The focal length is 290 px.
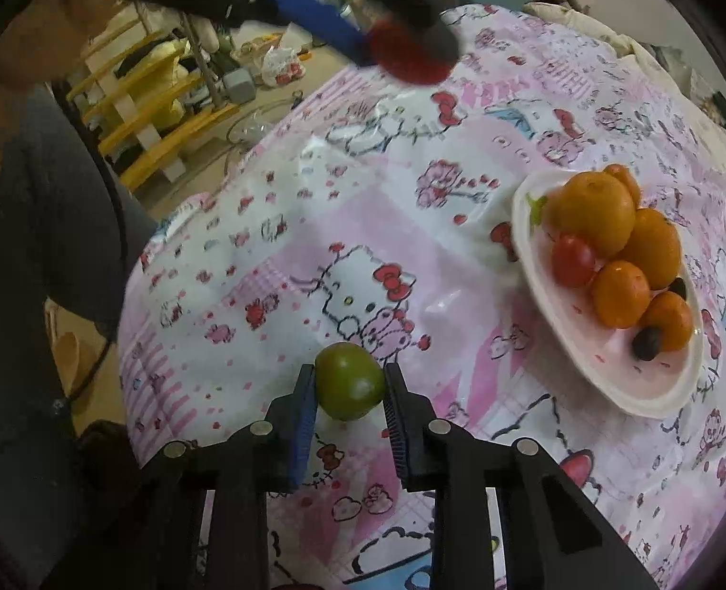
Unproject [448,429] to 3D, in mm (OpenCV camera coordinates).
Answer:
(25, 38, 75)

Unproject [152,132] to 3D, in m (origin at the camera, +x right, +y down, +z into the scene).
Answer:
(-0.983, -0.778, 0.966)

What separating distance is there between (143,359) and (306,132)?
0.216 meters

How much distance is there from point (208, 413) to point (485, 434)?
13.9 centimetres

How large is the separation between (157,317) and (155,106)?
1428 millimetres

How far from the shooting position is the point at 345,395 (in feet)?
0.354

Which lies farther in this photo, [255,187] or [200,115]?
[200,115]

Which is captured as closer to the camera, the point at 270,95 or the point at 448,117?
the point at 448,117

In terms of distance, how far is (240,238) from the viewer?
17.0 cm

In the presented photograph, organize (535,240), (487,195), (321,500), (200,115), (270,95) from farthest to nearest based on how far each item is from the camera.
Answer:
(270,95), (200,115), (487,195), (535,240), (321,500)

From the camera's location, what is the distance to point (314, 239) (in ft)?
0.556

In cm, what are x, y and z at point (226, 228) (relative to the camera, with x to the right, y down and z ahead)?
(-8.9, -4.4, 17.4)

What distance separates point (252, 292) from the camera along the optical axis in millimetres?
156

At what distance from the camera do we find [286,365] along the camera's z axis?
142mm

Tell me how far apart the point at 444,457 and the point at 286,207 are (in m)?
0.166

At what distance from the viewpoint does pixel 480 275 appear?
6.43 inches

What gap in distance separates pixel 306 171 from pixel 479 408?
18.3 centimetres

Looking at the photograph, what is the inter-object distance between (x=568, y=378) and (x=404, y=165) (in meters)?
0.177

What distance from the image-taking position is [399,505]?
10.6 centimetres

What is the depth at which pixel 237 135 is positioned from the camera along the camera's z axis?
3.864 ft

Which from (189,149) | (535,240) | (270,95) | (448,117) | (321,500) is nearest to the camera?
(321,500)

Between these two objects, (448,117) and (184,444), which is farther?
(448,117)

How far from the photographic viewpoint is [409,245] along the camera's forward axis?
0.174 meters
